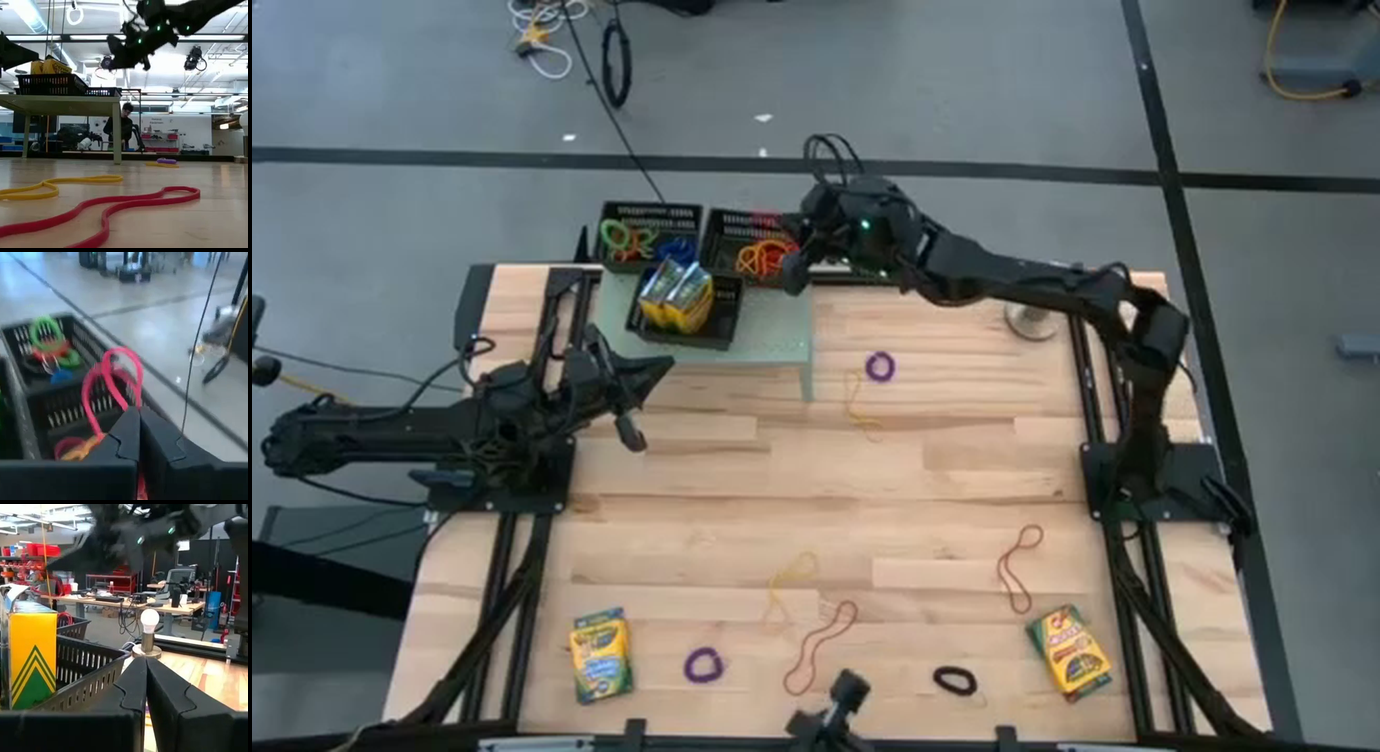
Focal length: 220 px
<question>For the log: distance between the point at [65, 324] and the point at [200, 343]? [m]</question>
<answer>Close to 2.27 m.</answer>
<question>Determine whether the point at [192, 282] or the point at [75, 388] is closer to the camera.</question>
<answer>The point at [75, 388] is in front.</answer>
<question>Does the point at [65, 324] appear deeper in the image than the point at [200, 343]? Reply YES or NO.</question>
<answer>NO</answer>
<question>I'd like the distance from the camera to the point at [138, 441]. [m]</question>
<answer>About 0.07 m.</answer>
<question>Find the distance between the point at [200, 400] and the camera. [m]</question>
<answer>I'd say 1.73 m.</answer>
